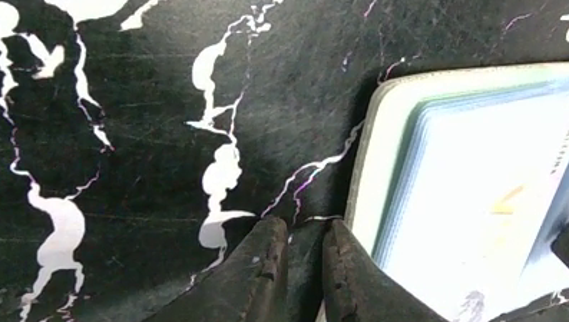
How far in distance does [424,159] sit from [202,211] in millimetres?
54

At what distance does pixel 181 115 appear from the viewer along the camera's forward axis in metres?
0.119

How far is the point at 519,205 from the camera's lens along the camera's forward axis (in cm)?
17.8

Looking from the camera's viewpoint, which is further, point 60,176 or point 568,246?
point 568,246

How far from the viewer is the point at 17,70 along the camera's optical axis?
10.0cm

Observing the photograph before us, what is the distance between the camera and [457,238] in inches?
6.81

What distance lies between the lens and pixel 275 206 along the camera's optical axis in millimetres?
146

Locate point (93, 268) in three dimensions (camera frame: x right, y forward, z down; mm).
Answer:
(-40, 131, 22)

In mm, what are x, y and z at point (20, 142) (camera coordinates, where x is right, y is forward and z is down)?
(-45, 107, -3)

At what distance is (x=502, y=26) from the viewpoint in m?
0.146

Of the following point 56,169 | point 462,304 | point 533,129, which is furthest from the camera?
point 462,304

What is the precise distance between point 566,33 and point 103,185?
0.400 feet

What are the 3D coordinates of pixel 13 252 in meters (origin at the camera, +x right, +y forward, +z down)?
(-0.051, 0.120, 0.017)

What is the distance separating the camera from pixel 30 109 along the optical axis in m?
0.105

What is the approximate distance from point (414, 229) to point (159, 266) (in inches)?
2.60

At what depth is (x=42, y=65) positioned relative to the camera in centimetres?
10.1

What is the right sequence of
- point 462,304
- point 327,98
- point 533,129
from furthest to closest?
point 462,304, point 533,129, point 327,98

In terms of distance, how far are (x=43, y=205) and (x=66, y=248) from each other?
13 millimetres

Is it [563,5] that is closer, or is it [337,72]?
[337,72]

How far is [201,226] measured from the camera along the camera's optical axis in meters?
0.139

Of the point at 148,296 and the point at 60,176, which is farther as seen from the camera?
the point at 148,296

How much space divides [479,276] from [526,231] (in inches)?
0.80

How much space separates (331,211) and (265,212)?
2.0 cm
